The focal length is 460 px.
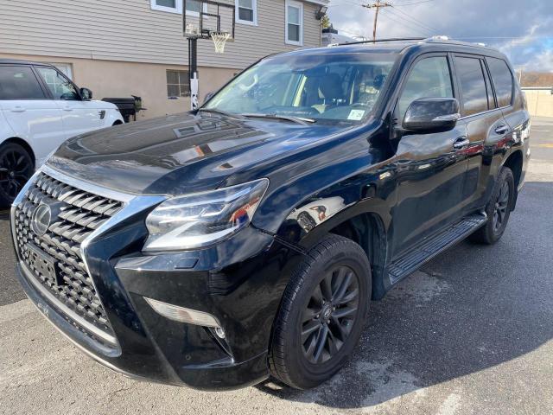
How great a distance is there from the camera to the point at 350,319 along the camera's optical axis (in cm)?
270

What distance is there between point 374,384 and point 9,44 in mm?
11255

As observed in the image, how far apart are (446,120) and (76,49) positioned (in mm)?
11154

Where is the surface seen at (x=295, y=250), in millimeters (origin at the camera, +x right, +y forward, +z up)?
(88, 2156, -202)

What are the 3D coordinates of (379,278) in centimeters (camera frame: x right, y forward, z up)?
(67, 294, -46)

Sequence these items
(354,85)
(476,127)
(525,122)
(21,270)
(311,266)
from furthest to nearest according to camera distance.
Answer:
1. (525,122)
2. (476,127)
3. (354,85)
4. (21,270)
5. (311,266)

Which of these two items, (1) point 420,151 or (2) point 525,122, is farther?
(2) point 525,122

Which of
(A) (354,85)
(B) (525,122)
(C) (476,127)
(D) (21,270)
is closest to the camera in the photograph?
(D) (21,270)

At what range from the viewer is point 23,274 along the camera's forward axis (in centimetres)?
269

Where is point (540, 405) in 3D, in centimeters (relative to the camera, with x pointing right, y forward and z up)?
(144, 248, -108)

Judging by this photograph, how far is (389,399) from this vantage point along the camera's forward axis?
2.52m

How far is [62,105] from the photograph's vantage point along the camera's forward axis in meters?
6.66

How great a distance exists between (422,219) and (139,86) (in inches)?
459

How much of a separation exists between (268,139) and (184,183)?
725 mm

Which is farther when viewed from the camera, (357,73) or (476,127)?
(476,127)

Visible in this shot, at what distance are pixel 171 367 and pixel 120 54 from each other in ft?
40.2

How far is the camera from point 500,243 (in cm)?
510

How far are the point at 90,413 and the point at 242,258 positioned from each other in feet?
4.11

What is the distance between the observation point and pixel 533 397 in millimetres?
2553

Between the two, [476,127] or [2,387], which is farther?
[476,127]

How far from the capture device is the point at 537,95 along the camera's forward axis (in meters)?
37.5

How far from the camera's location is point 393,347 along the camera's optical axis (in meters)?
3.01

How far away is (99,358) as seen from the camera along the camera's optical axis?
207cm
